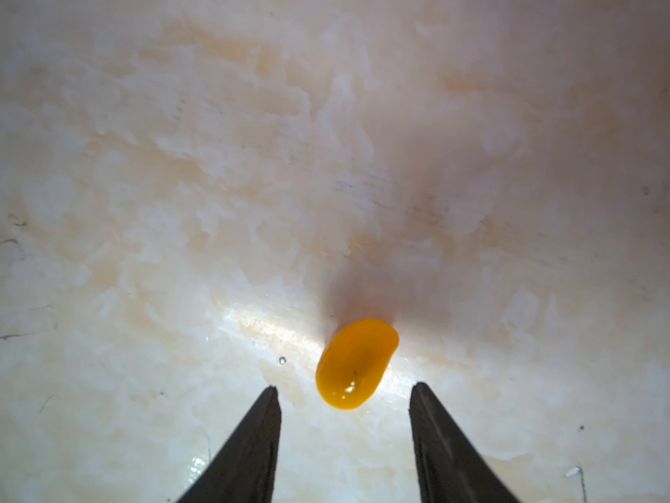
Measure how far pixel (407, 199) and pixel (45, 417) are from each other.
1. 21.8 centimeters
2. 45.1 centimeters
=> 1. 21.8 centimeters
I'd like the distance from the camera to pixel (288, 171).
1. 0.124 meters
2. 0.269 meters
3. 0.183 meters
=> 1. 0.124 meters
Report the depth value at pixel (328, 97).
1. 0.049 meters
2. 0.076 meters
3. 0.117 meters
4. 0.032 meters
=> 3. 0.117 meters
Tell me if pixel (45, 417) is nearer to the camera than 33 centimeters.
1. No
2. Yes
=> 2. Yes
